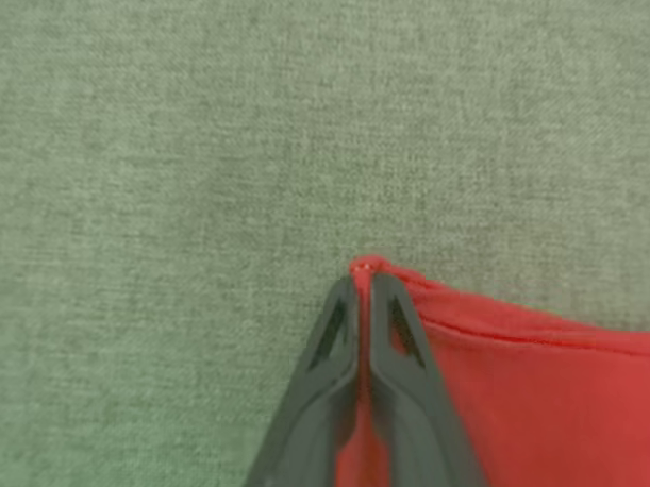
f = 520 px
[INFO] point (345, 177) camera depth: 0.101 m.
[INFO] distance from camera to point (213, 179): 0.102 m.
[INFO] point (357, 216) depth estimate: 0.099 m.
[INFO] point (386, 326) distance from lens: 0.086 m.
